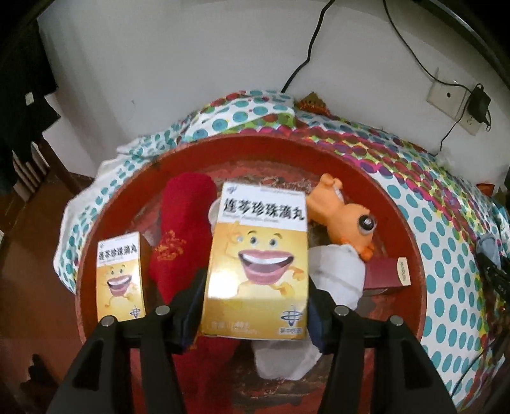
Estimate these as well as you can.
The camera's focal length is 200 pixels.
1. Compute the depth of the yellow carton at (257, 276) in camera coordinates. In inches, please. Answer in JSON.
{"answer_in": 3.4}
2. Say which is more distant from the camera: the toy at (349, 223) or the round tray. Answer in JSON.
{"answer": "round tray"}
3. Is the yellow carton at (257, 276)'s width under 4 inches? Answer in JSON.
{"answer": true}
